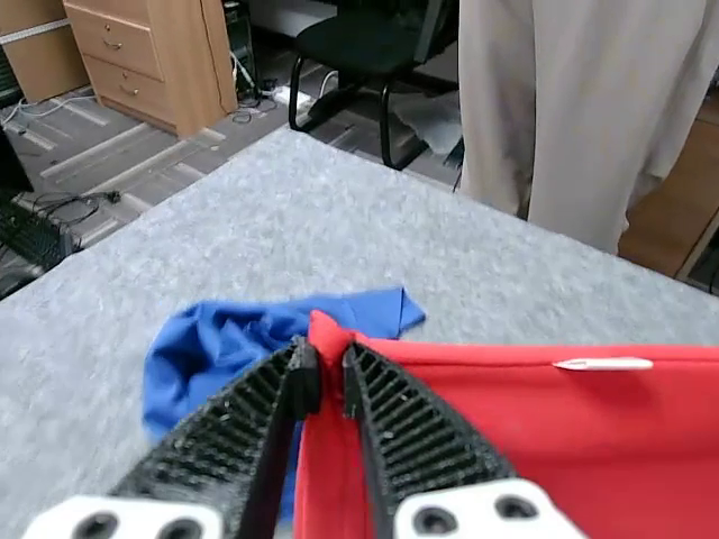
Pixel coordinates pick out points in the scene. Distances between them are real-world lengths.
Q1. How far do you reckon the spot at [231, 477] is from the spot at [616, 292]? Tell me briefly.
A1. Roughly 41.3 centimeters in a straight line.

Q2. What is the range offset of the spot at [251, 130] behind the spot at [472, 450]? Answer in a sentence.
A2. It's 176.4 centimeters farther away.

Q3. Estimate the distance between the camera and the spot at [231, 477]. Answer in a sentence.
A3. The depth is 8.3 centimeters.

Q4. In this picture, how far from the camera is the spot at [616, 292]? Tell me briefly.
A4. About 41.9 centimeters from the camera.

